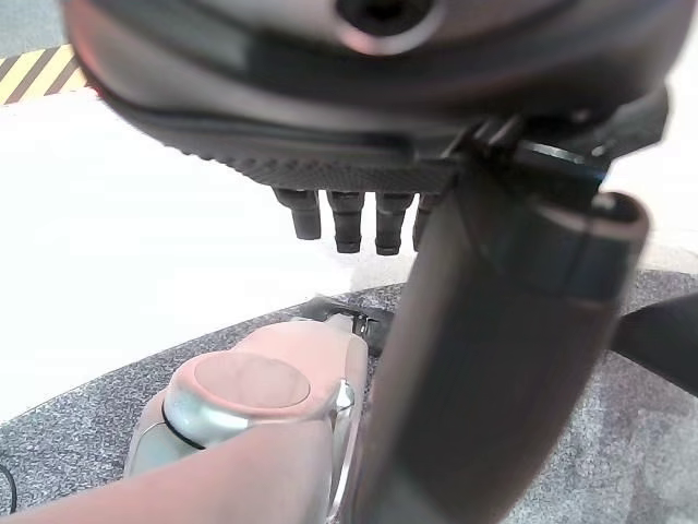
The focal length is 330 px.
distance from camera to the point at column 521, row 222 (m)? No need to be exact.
Somewhere near 0.05 metres.
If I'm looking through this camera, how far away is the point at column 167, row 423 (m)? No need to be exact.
Somewhere near 0.16 metres.
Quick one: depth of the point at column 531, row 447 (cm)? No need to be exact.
I'd say 6 centimetres.
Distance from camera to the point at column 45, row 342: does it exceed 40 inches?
no
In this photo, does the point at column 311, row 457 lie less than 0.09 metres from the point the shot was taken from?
no
